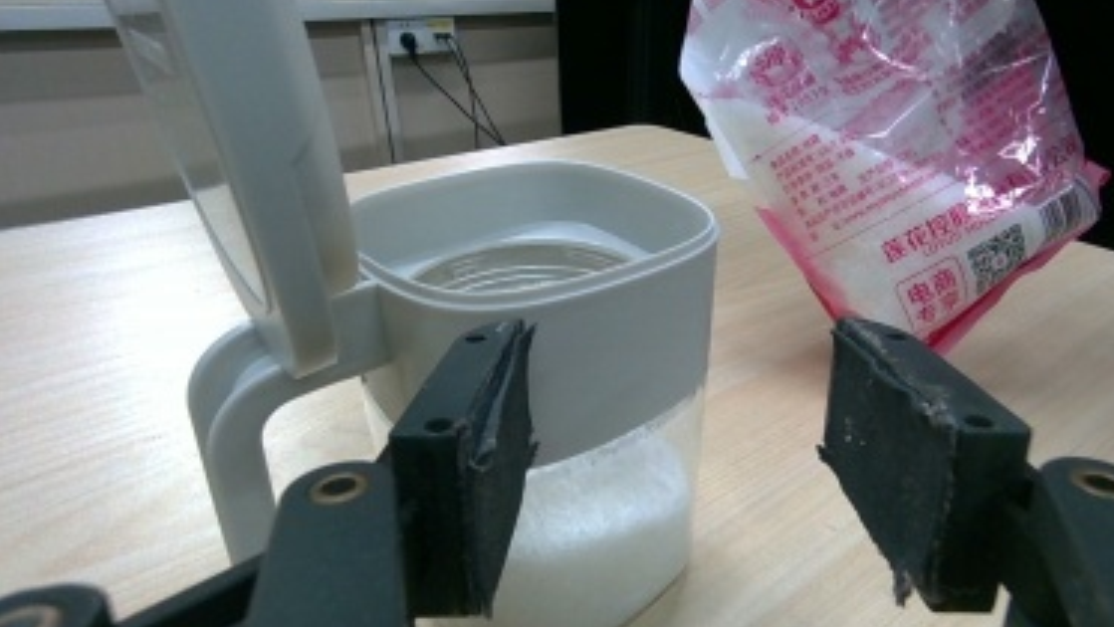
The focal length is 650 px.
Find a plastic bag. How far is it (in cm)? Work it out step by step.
Position in the image: (870, 73)
Edge pixels: (756, 190), (1049, 43)
Span in pixels = sqrt((1049 - 756)^2 + (190 - 43)^2) = 328 px
Actual span ≈ 13.3 cm
Distance = focal length * actual span / span in pixels = 650 * 13.3 / 328 = 26.4 cm
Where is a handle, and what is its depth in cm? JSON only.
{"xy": [240, 383], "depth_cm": 11.3}
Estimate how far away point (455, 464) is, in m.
0.07
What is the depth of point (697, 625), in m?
0.17
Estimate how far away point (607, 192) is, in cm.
16.9
